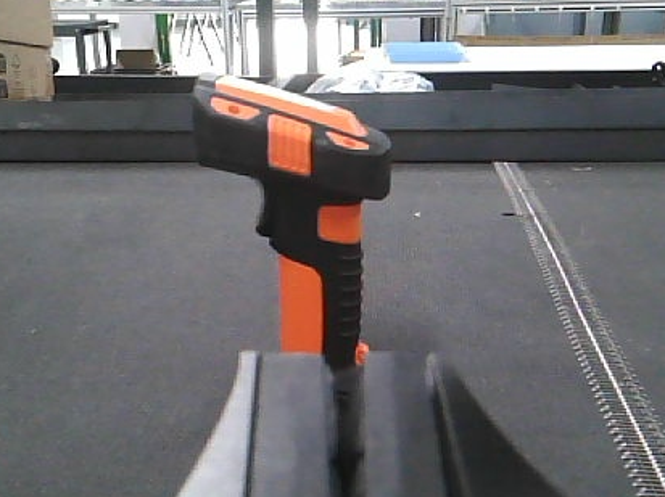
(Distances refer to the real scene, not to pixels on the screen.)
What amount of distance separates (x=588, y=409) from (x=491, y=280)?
0.612ft

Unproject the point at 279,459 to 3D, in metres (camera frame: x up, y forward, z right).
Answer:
(-0.025, 0.096, -0.006)

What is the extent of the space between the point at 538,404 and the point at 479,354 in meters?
0.063

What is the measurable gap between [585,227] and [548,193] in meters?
0.110

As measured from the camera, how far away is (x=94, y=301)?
599mm

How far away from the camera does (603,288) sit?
0.598 m

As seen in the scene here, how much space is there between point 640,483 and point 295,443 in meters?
0.332

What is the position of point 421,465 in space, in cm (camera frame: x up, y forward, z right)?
(-2.6, 9.8, 1.1)

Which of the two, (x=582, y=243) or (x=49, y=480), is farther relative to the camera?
(x=582, y=243)

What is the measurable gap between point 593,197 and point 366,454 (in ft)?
2.501

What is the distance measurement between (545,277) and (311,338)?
267 mm

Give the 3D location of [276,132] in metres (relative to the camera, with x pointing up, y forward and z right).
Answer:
(0.054, 0.372, -0.027)

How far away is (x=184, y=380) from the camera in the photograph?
484 millimetres

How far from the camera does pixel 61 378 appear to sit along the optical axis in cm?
49.0

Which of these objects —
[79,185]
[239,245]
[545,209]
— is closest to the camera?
[239,245]

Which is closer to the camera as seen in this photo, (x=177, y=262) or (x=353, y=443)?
(x=353, y=443)

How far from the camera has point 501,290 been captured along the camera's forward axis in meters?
0.601

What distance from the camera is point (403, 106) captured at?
3.145ft

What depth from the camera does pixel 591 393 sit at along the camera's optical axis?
1.509 ft

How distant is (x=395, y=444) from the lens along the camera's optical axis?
100 mm

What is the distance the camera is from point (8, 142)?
1.022m

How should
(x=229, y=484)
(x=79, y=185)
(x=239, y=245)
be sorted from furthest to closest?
1. (x=79, y=185)
2. (x=239, y=245)
3. (x=229, y=484)

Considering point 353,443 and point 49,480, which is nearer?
point 353,443
